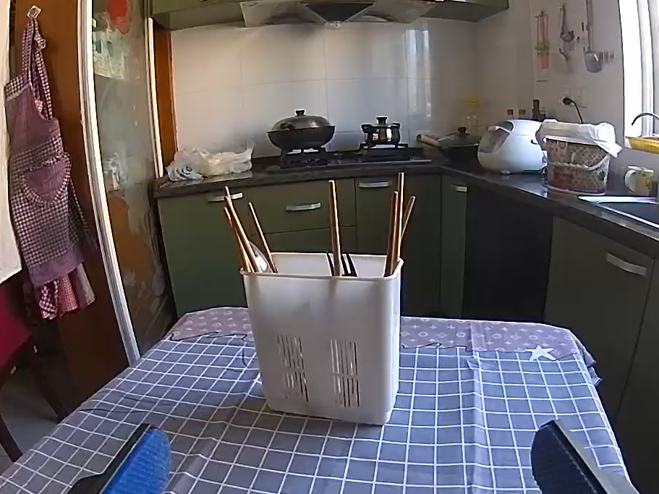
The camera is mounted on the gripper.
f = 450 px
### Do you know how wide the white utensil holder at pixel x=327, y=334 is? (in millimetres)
Approximately 140 millimetres.

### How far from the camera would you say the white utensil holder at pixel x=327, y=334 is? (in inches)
I'd say 15.8 inches.

